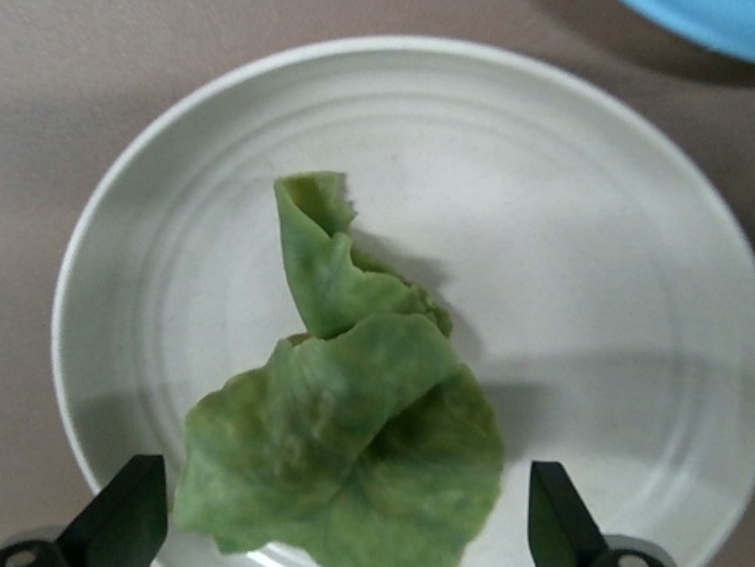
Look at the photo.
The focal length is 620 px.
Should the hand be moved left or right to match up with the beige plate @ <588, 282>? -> right
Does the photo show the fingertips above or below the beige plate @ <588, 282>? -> below
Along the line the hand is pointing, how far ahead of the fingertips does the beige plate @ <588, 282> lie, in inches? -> 0.5
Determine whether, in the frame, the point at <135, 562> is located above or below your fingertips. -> below
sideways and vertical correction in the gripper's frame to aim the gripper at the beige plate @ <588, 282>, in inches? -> right 2.6, up 2.1
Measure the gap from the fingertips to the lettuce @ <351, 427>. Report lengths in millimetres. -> 16
